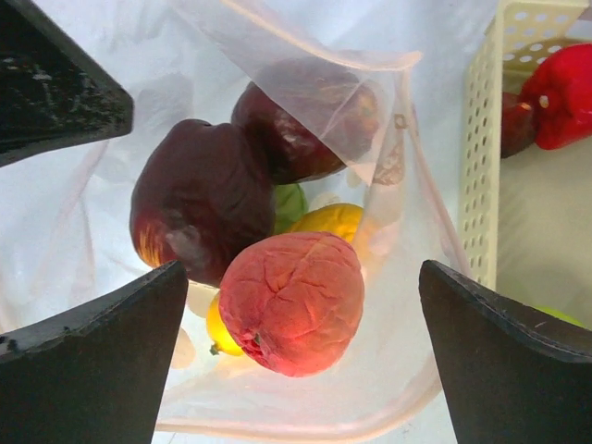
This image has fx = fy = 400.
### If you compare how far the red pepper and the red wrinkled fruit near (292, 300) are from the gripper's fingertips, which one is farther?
red pepper

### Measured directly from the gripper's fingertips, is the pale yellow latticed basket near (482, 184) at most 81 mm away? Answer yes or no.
No

